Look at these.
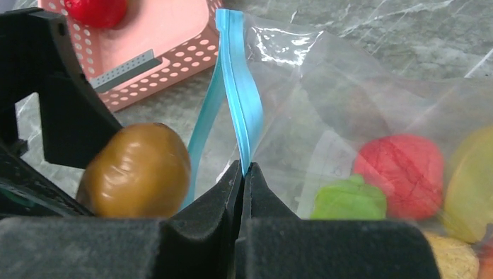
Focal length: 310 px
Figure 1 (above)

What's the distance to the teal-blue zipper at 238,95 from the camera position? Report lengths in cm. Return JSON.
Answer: {"value_cm": 14.3}
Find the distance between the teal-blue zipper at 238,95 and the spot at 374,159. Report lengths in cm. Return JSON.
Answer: {"value_cm": 14.0}
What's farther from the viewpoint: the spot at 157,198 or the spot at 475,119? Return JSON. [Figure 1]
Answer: {"value": "spot at 475,119"}
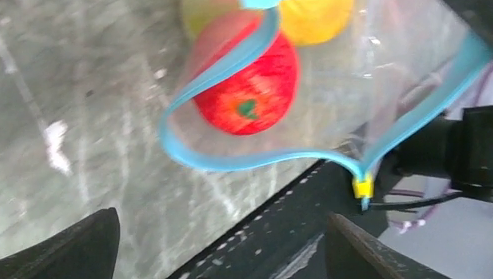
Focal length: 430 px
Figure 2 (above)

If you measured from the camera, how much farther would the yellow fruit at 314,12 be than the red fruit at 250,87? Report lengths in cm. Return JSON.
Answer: {"value_cm": 7.9}
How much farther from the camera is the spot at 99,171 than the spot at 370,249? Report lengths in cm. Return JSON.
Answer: {"value_cm": 16.7}
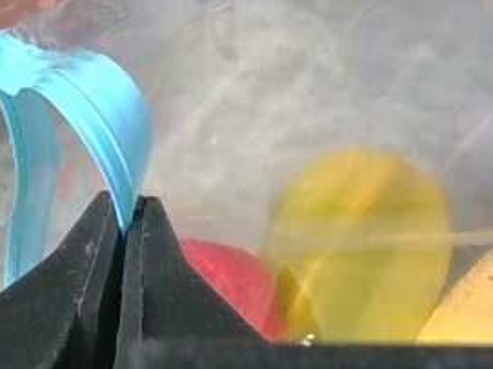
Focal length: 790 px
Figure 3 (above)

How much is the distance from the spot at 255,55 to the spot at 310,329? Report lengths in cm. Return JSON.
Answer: {"value_cm": 16.3}
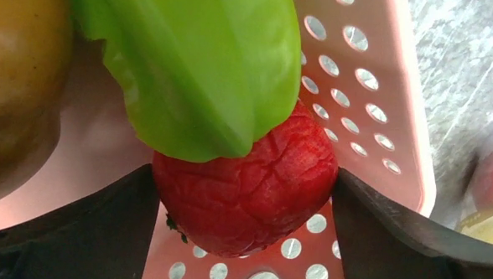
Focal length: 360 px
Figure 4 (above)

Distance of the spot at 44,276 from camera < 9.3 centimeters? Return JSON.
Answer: {"value": true}
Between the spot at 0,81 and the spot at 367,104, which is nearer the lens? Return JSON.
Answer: {"value": "spot at 0,81"}
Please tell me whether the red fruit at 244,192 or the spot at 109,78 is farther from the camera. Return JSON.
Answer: {"value": "spot at 109,78"}
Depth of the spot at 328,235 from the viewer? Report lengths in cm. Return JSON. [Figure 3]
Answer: {"value_cm": 26.8}
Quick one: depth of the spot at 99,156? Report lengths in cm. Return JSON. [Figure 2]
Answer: {"value_cm": 27.0}
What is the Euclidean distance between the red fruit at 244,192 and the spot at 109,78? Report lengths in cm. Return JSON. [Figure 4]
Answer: {"value_cm": 6.5}
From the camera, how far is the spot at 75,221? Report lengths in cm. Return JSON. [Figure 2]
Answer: {"value_cm": 26.1}
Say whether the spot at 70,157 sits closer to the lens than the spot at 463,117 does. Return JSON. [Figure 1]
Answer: {"value": true}
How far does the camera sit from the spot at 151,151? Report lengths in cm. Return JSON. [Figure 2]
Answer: {"value_cm": 29.4}
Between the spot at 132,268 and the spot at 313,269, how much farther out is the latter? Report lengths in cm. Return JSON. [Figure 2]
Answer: {"value_cm": 11.9}
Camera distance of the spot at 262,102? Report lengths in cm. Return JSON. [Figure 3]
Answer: {"value_cm": 36.5}
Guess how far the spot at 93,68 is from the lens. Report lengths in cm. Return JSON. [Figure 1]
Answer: {"value_cm": 40.8}
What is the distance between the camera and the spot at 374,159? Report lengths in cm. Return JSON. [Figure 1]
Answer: {"value_cm": 23.2}
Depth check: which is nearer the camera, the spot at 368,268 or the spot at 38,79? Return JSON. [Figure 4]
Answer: {"value": "spot at 38,79"}
